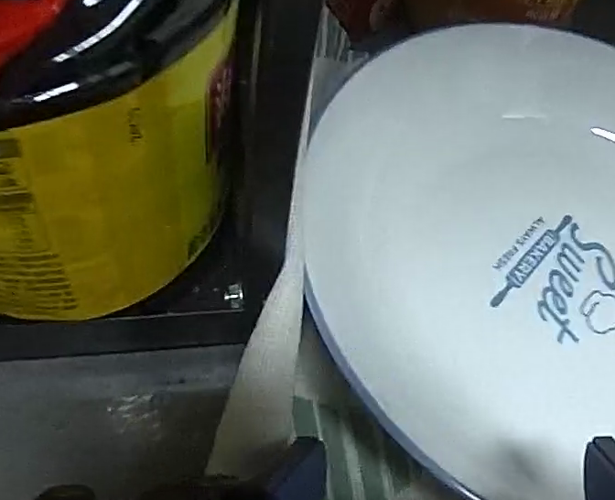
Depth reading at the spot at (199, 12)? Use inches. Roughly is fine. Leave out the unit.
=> 5
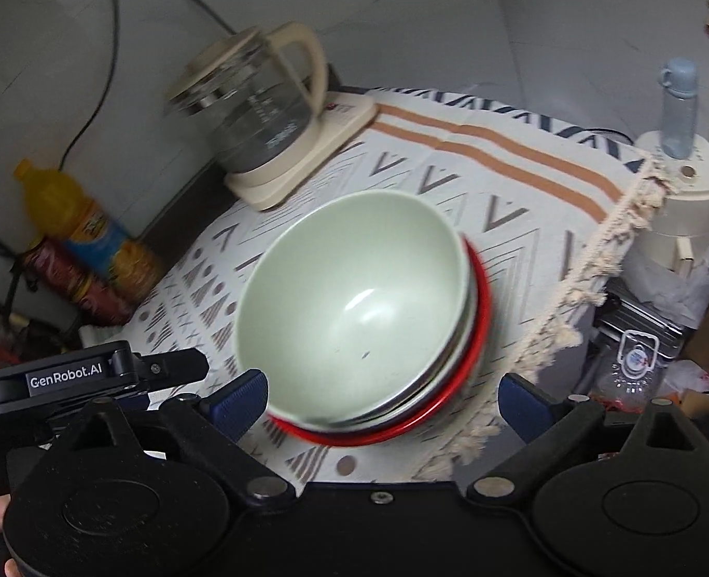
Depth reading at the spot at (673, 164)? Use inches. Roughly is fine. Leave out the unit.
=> 20
